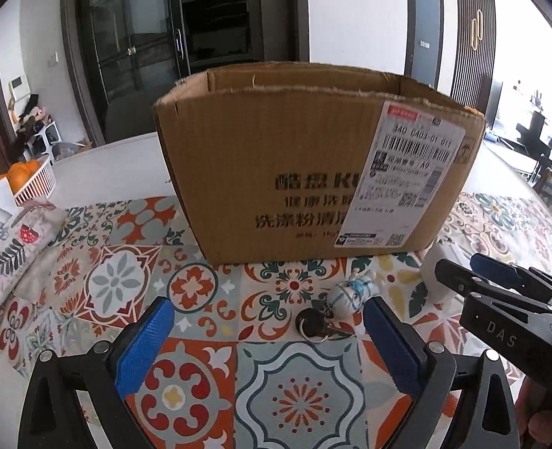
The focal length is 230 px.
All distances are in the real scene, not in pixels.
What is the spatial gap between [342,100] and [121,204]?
32.6 centimetres

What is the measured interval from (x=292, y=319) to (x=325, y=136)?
13.5cm

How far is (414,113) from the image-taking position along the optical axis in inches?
4.46

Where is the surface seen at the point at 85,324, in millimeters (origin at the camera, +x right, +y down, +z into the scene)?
(-190, 98, 157)

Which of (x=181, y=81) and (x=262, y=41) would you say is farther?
(x=262, y=41)

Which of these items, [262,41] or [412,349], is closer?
[412,349]

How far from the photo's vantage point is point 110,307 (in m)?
0.176

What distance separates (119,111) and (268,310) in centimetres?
71.8

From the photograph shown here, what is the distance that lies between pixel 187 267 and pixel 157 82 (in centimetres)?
153.0

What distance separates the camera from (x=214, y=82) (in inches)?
8.54

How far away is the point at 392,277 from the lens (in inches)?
7.73

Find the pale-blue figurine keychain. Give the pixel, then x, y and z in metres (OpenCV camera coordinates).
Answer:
[347, 294], at (0.052, 0.050, 0.159)

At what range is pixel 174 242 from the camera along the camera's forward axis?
0.236 metres

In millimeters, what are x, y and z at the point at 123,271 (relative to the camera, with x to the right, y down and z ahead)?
(-163, 49, 207)

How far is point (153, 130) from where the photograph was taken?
552mm

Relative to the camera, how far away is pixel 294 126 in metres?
0.122

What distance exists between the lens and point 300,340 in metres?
0.160
